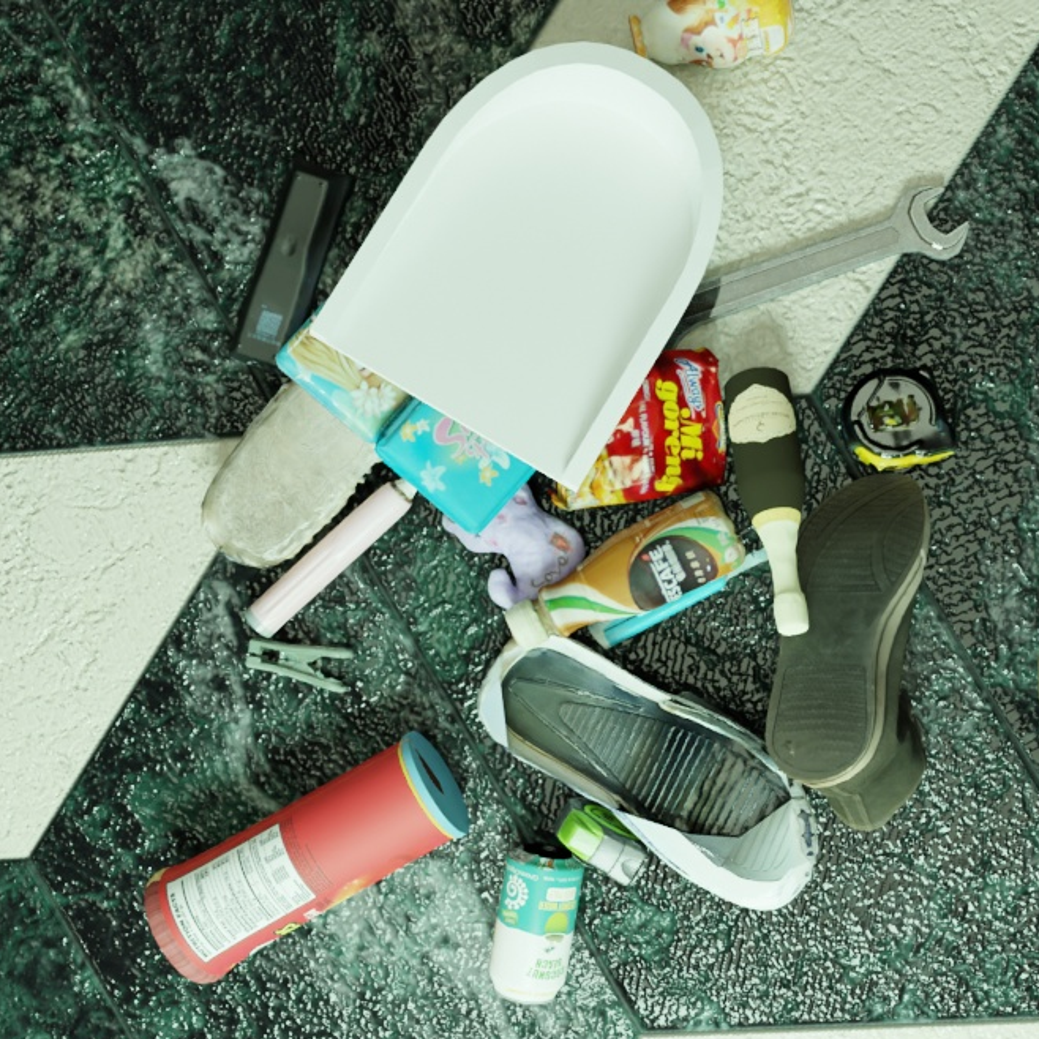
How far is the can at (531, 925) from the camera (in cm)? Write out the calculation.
Edges: (548, 846), (522, 1003)
Actual size parallel to the image plane ≈ 11.1 cm
Size in the image = √((548 − 522)² + (1003 − 846)²) = 159 px
Focal length ≈ 1450 px
Distance = focal length × actual size / size in the image = 1450 × 11.1 / 159 = 101.2 cm
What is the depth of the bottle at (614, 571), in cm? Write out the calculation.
Edges: (515, 639), (734, 527)
Actual size parallel to the image plane ≈ 16.8 cm
Size in the image = √((734 − 515)² + (639 − 527)²) = 246 px
Distance = focal length × actual size / size in the image = 1450 × 16.8 / 246 = 99.0 cm
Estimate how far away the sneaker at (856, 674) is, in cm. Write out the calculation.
Edges: (863, 478), (856, 830)
Actual size parallel to the image plane ≈ 23.7 cm
Size in the image = √((863 − 856)² + (830 − 478)²) = 352 px
Distance = focal length × actual size / size in the image = 1450 × 23.7 / 352 = 97.6 cm
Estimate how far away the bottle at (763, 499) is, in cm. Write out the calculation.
Edges: (753, 367), (797, 636)
Actual size parallel to the image plane ≈ 18.0 cm
Size in the image = √((797 − 753)² + (636 − 367)²) = 273 px
Distance = focal length × actual size / size in the image = 1450 × 18.0 / 273 = 95.6 cm
